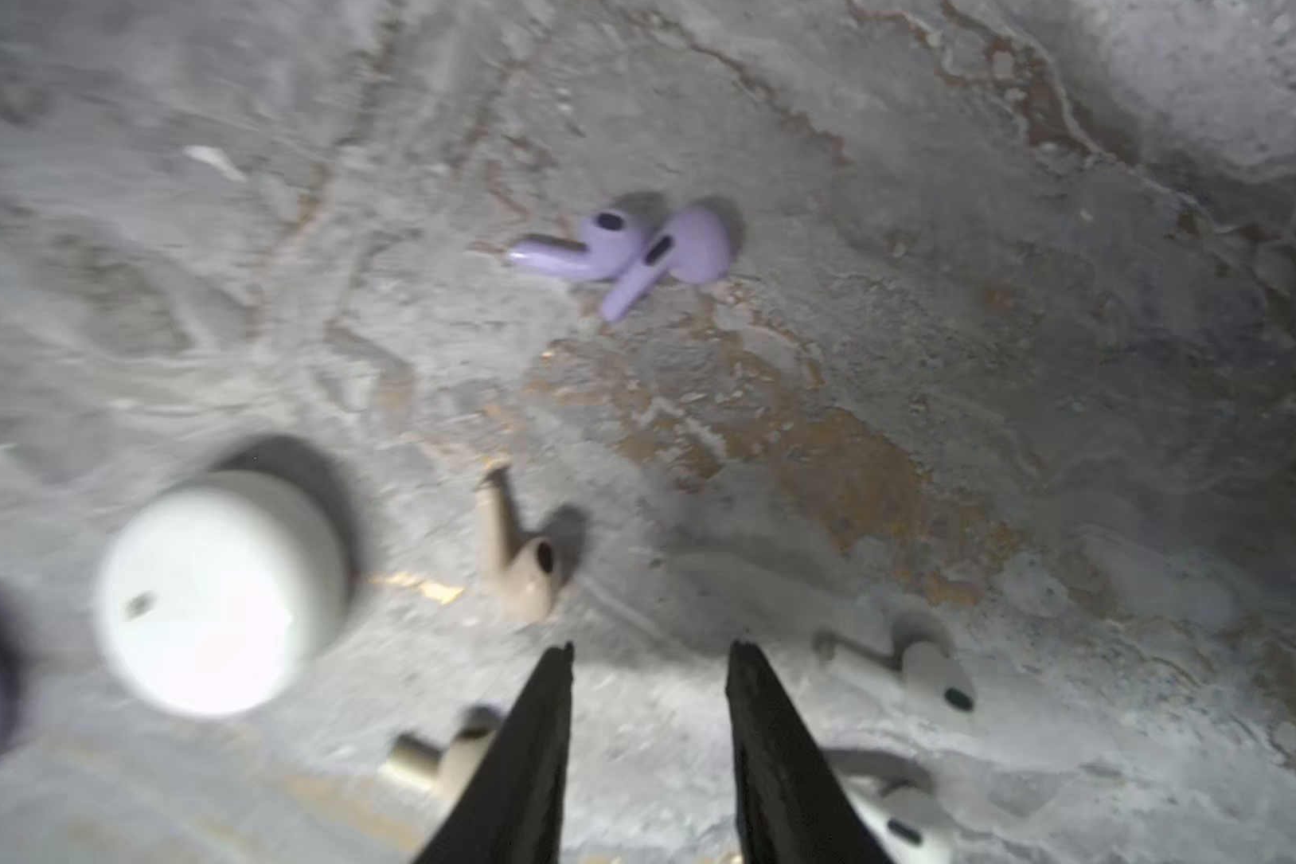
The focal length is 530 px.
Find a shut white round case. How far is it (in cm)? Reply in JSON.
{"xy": [220, 592], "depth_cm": 11.1}
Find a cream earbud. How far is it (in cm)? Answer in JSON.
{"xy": [522, 562], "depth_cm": 12.9}
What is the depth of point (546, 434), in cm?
12.9
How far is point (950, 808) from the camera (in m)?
0.129
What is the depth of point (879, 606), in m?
0.128
